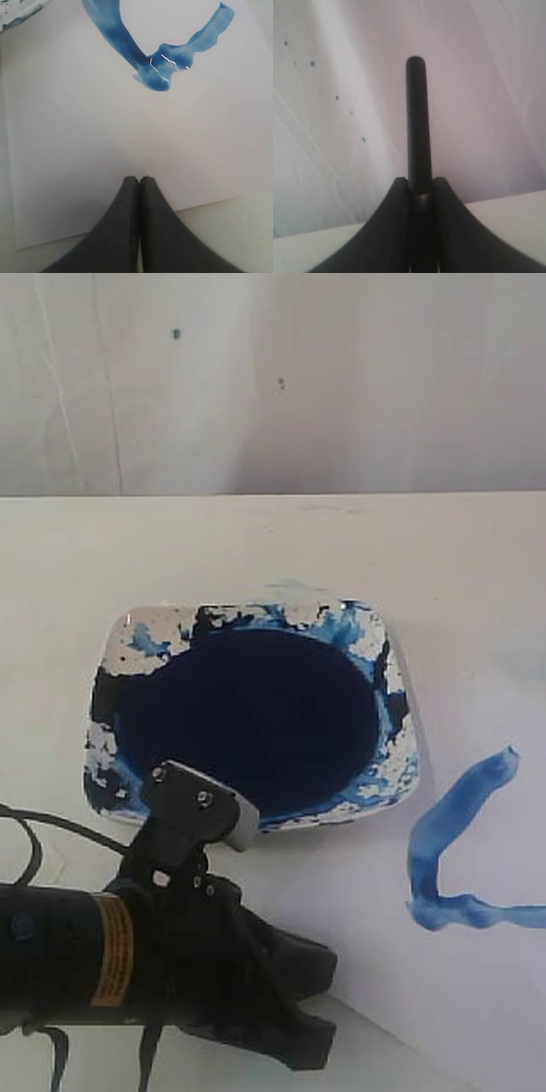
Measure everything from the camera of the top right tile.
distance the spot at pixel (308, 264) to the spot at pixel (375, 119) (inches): 13
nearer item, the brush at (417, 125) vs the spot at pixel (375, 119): brush at (417, 125)
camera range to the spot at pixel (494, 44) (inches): 17
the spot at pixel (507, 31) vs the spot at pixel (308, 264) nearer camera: spot at pixel (507, 31)
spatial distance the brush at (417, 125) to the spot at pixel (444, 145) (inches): 18
